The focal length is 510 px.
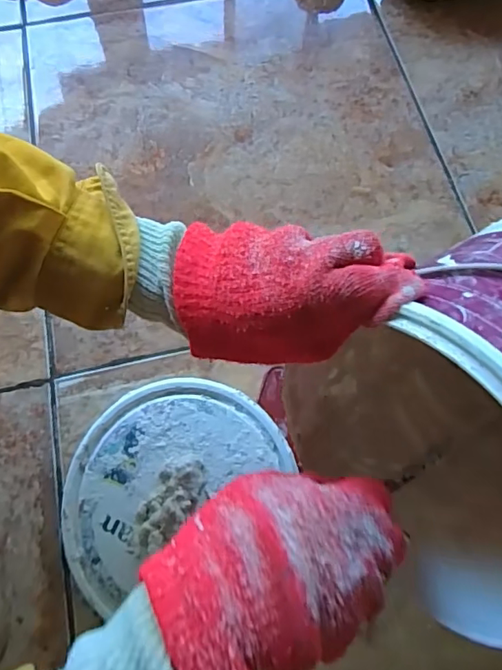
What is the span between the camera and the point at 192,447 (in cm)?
42.0

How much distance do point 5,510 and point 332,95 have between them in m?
0.486

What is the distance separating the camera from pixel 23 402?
1.425 ft

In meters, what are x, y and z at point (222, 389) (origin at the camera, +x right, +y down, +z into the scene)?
(-0.025, 0.038, 0.432)

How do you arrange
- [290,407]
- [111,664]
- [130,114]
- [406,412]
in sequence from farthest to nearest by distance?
[130,114] → [406,412] → [290,407] → [111,664]

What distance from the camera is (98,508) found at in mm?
409

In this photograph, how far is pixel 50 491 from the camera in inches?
16.61

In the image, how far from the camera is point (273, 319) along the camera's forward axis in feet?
0.834

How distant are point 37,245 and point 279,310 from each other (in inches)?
5.20

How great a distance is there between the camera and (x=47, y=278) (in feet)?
0.906

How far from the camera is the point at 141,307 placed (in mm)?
289

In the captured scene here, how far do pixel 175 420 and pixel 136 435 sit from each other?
3.2 cm

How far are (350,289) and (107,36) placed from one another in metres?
0.466

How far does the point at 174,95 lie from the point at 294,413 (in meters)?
0.360

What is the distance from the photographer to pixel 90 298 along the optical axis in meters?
0.285

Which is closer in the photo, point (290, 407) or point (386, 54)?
point (290, 407)

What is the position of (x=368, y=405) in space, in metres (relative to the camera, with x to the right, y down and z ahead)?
(0.085, 0.046, 0.397)

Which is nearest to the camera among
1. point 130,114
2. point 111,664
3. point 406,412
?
point 111,664

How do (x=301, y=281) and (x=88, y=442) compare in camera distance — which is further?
(x=88, y=442)

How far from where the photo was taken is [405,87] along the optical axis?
1.699 feet

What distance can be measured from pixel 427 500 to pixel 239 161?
0.331 m

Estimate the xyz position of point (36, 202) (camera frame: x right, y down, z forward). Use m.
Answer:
(-0.114, -0.072, 0.257)

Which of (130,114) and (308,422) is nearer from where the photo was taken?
(308,422)
